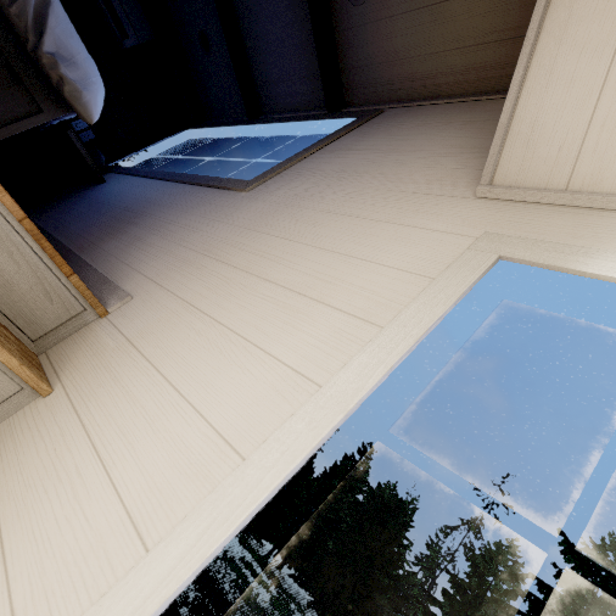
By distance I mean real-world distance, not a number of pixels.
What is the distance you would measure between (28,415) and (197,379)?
53 centimetres

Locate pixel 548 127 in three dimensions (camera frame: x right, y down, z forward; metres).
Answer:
(0.74, -0.55, 1.17)

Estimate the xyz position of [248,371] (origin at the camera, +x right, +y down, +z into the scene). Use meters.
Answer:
(-0.15, 0.16, 0.99)

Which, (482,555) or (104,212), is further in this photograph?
(482,555)

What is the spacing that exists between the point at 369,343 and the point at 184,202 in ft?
6.05

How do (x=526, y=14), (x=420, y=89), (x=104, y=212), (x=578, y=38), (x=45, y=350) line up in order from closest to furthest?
(x=578, y=38) < (x=45, y=350) < (x=526, y=14) < (x=420, y=89) < (x=104, y=212)

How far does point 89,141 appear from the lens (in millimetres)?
4282

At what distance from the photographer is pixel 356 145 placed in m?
2.21

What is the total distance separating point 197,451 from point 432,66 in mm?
2498

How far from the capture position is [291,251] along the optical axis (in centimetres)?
144

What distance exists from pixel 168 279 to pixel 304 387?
937mm

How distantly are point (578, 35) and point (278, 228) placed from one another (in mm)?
1155

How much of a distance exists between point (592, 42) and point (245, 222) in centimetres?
137

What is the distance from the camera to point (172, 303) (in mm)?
1418

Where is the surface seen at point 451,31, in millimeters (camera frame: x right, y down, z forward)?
(796, -1518, 2173)

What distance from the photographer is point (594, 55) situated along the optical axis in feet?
3.59

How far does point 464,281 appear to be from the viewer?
37.6 inches

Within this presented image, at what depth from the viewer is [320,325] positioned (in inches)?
41.0

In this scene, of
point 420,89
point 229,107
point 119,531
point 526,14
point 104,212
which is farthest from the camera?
point 229,107

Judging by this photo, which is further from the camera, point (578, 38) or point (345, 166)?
point (345, 166)

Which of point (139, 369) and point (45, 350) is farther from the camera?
point (45, 350)

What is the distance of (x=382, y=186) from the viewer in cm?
164

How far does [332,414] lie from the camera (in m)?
0.77
